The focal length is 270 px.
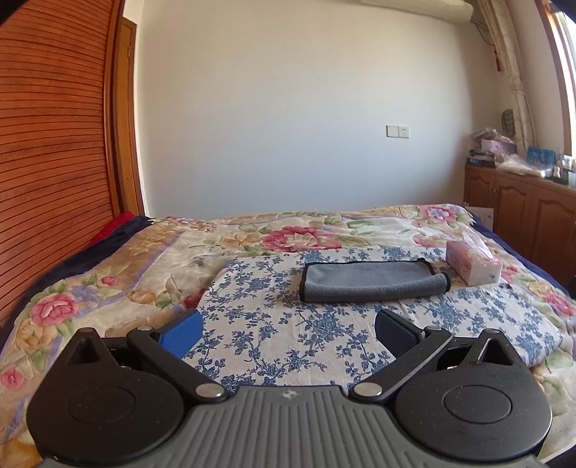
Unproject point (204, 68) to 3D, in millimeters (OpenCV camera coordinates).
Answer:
(-609, -1273, 1504)

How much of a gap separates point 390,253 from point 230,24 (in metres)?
1.89

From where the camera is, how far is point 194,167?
1.78 m

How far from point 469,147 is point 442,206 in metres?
1.04

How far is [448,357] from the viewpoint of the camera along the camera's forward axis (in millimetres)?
83

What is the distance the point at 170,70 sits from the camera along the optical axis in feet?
4.91

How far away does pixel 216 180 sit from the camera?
1810mm

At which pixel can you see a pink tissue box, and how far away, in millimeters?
(473,264), 464 millimeters

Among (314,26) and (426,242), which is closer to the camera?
(426,242)

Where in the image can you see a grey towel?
[372, 281]

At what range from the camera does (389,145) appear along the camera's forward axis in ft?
5.49

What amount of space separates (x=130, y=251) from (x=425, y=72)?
208.6 centimetres

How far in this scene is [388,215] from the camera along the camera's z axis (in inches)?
40.90

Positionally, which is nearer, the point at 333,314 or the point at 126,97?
the point at 333,314

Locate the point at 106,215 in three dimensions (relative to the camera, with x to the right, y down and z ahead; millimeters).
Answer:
(-693, -126, 828)

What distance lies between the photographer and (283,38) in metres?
1.42

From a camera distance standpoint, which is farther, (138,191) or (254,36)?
(138,191)

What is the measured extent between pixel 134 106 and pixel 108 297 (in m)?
1.75

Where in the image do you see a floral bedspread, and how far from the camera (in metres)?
[107, 284], 0.552 metres

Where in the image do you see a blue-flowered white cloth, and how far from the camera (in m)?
[288,334], 0.393 m

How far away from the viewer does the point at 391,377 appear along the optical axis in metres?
0.07
